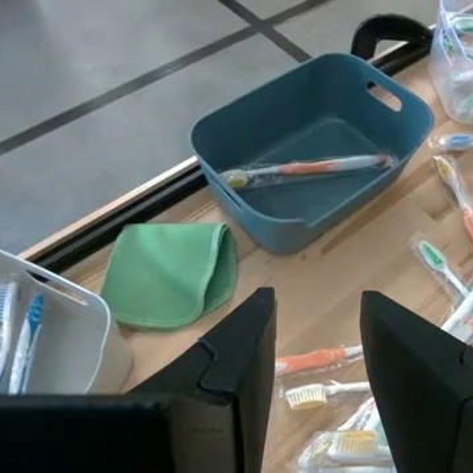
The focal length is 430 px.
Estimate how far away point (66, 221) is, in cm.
144.5
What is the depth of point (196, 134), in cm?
38.2
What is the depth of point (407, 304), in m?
0.373
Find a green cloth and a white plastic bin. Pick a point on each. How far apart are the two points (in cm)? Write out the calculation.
Green cloth: pixel (171, 276), depth ~ 37.0 cm
White plastic bin: pixel (83, 352), depth ~ 34.1 cm
Offset in the image plane ~ 8.7 cm
Depth offset = 37.0 - 34.1 = 2.9 cm
Straight-line distance = sqrt(offset in the image plane**2 + depth offset**2) = sqrt(8.7**2 + 2.9**2) = 9.2 cm
